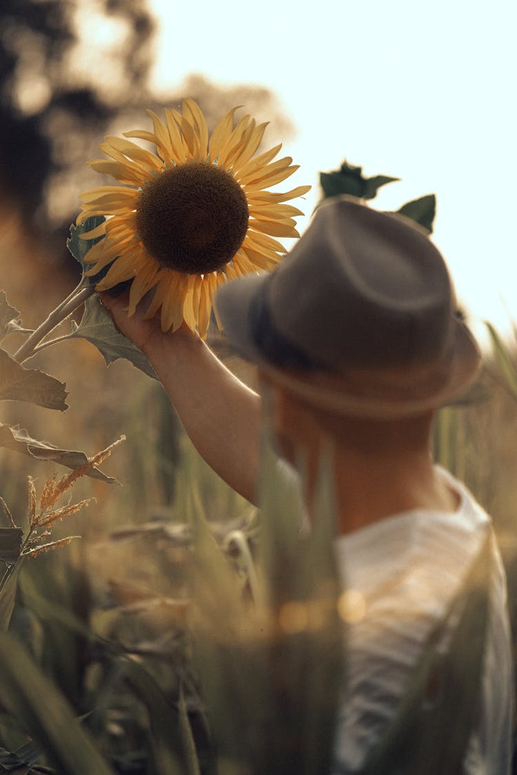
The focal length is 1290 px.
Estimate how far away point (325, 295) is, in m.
1.199
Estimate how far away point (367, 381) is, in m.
1.178
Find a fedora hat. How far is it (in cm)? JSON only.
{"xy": [355, 317], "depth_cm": 118.8}
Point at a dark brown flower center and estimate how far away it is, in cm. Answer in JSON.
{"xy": [193, 218], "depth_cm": 140.6}
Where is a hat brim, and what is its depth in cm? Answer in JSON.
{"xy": [355, 381], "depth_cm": 117.8}
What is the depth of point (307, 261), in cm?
122.5
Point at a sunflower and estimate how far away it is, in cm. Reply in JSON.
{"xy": [188, 213], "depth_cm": 140.4}
